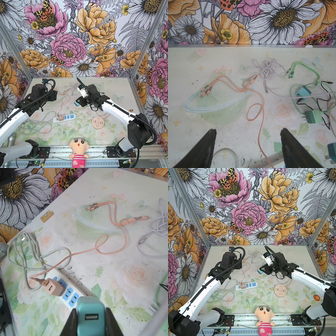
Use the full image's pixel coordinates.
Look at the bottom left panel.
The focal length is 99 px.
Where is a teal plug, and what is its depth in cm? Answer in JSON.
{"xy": [91, 315], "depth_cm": 8.1}
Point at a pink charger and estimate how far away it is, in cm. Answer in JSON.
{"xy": [53, 288], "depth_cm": 24.8}
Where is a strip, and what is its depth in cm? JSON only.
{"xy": [70, 291], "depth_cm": 28.1}
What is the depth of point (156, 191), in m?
0.363
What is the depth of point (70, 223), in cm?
42.7
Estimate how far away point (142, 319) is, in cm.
23.3
